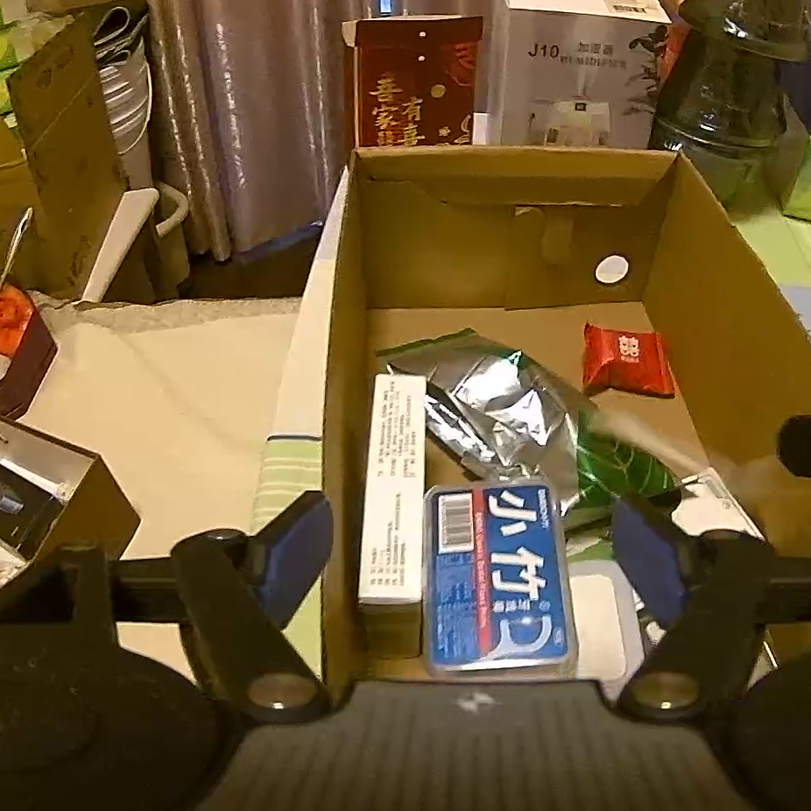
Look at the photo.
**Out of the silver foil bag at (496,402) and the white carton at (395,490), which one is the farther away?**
The silver foil bag

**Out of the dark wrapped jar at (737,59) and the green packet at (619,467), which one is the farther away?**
The dark wrapped jar

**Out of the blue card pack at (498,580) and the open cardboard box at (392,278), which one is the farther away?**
The open cardboard box

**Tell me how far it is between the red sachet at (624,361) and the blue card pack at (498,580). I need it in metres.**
0.209 metres

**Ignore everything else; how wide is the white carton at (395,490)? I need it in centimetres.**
2.5 centimetres

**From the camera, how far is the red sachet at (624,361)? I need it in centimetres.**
40.6 centimetres

